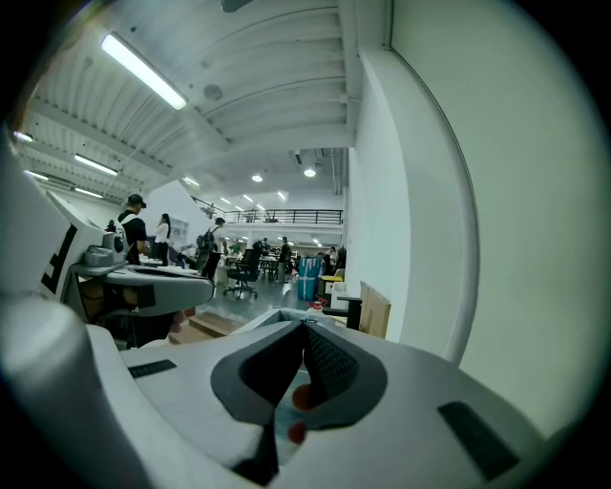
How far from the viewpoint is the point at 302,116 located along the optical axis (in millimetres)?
1535

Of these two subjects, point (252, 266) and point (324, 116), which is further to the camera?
point (252, 266)

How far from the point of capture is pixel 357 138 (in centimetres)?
144.9

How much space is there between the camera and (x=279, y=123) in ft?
5.375

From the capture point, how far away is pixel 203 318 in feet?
5.152

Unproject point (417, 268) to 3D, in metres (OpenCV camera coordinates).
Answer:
(0.265, 0.057, 0.286)

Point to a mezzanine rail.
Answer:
[285, 219]

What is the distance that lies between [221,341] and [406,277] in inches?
14.92

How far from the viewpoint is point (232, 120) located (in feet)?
4.960

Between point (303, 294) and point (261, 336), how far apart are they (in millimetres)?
3056

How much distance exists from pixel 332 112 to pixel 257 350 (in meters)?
2.256

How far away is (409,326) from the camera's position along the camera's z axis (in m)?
0.273

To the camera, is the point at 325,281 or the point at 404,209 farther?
the point at 325,281

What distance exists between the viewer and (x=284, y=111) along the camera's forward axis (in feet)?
4.750

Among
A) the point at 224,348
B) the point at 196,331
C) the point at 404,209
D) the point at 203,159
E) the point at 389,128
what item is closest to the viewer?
the point at 224,348

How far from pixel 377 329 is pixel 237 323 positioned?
1.824 m

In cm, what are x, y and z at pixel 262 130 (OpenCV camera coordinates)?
(-64.1, -168.6, 174.0)

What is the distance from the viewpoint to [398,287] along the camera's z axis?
1.116 feet
